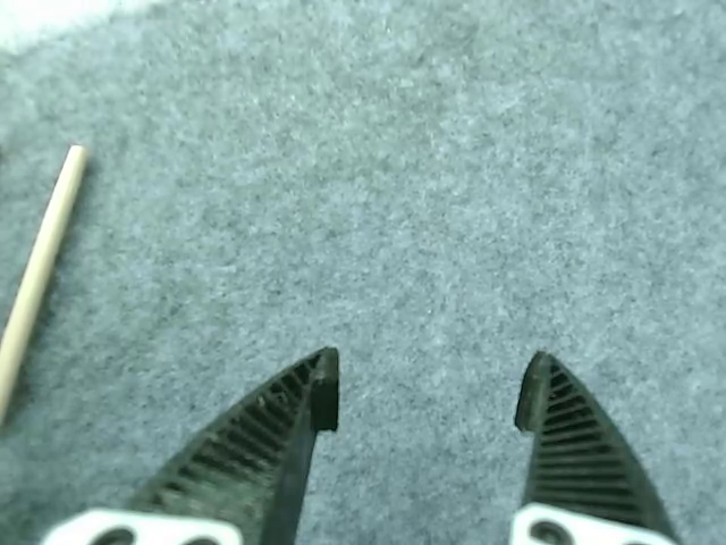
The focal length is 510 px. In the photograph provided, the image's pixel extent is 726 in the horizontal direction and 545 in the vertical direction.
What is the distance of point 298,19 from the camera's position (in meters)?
0.17

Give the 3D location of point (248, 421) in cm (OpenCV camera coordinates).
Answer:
(-2.4, 2.8, 9.6)

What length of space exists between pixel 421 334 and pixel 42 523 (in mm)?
107

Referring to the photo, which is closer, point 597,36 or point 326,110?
point 326,110

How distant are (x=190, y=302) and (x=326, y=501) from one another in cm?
6.5

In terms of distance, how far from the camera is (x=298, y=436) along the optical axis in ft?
0.31

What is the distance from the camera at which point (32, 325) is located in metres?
0.13

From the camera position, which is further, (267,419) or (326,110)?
(326,110)

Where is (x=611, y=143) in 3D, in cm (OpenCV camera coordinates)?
(8.1, -4.4, 17.7)

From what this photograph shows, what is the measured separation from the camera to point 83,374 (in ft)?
0.44

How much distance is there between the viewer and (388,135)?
0.16 m

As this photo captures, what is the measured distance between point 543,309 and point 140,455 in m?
0.12

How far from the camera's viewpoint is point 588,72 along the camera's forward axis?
0.18 metres

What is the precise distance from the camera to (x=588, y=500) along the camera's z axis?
0.268 feet

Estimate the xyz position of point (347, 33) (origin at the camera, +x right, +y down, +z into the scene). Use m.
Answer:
(-0.009, -0.079, 0.170)

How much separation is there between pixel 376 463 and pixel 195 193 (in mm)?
92

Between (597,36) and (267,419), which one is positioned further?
(597,36)

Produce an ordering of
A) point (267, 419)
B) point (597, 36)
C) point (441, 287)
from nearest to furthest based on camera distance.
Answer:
point (267, 419) → point (441, 287) → point (597, 36)

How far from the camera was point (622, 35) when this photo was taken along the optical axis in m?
0.19

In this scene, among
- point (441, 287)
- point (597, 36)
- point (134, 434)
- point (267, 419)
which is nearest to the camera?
point (267, 419)

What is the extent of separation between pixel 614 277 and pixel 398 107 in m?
0.09

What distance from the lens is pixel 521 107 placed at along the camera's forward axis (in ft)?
0.57

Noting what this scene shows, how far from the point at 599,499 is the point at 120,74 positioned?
6.44 inches
